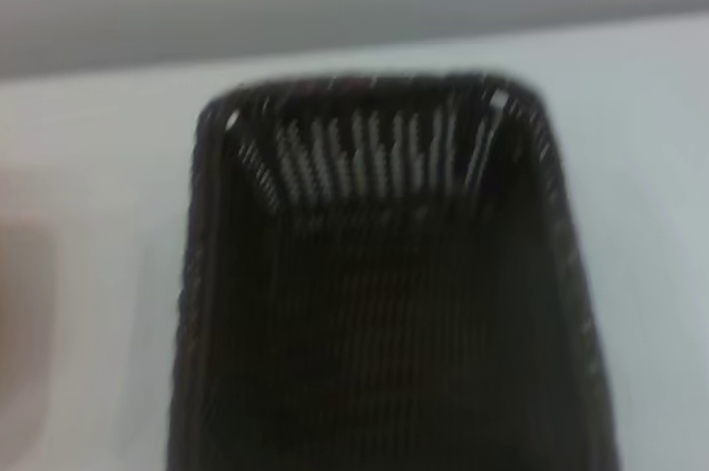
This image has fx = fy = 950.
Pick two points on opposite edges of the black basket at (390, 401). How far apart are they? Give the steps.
Actual size ≈ 19.8 cm
Edge pixels: (177, 339), (588, 303)
Size in pixels = √((588 - 177)² + (339 - 303)²) = 413 px
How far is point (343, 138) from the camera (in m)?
0.58
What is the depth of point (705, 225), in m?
0.62
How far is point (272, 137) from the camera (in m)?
0.58
